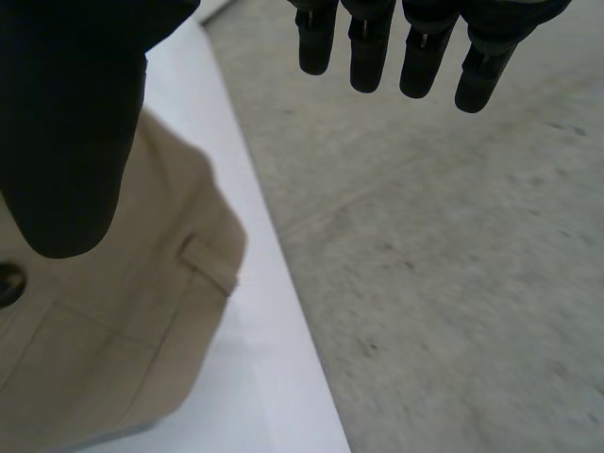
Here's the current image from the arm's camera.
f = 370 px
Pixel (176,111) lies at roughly 51.9cm from the camera.
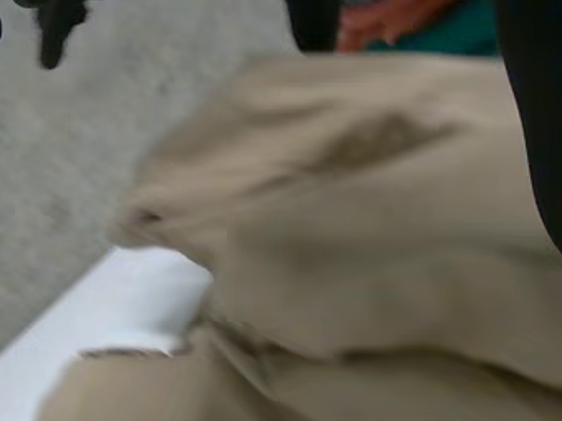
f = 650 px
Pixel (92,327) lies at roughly 58.5cm from the camera.
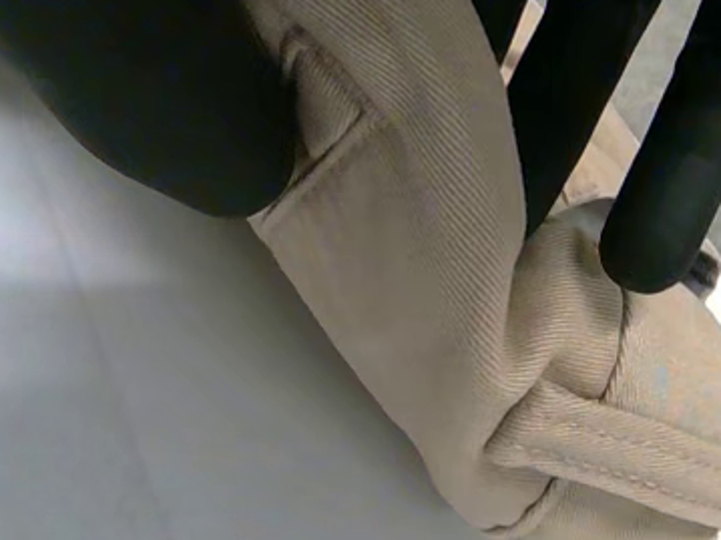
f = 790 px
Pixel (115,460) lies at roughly 15.2cm from the camera.
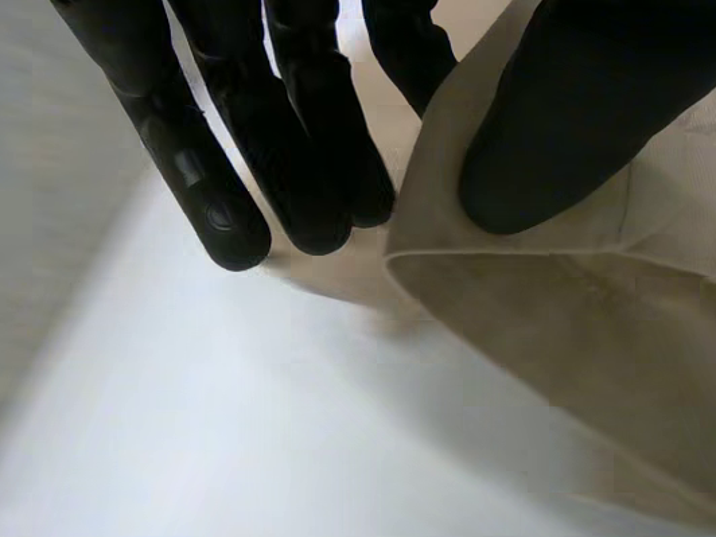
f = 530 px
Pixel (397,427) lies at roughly 28.0cm from the camera.
